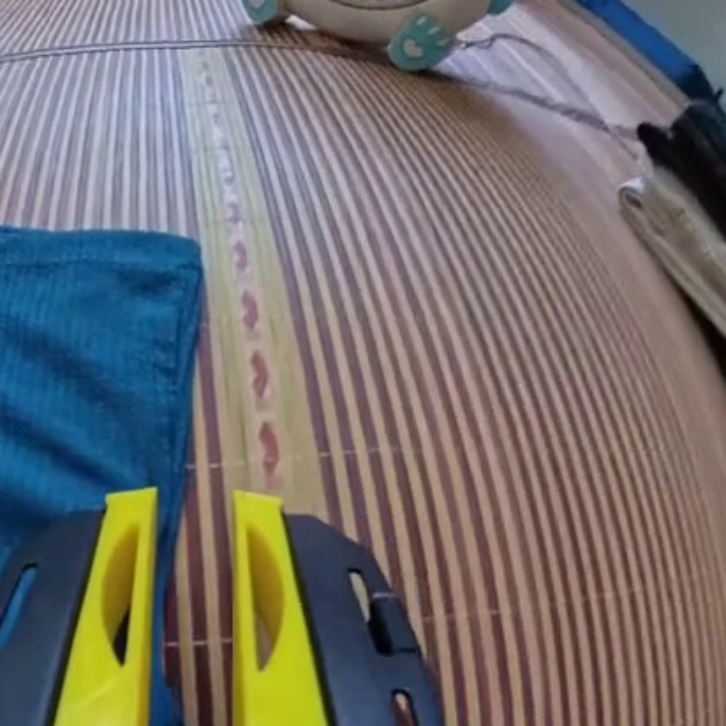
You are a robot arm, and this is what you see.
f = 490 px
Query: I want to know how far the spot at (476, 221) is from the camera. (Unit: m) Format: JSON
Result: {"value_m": 0.472}
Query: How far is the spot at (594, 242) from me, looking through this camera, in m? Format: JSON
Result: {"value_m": 0.532}
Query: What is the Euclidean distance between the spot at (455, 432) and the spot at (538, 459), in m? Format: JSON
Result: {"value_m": 0.064}
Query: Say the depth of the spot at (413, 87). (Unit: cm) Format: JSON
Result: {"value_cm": 64.7}
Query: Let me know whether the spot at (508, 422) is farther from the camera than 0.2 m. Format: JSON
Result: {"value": true}
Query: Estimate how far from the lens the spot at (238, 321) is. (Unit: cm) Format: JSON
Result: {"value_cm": 32.5}
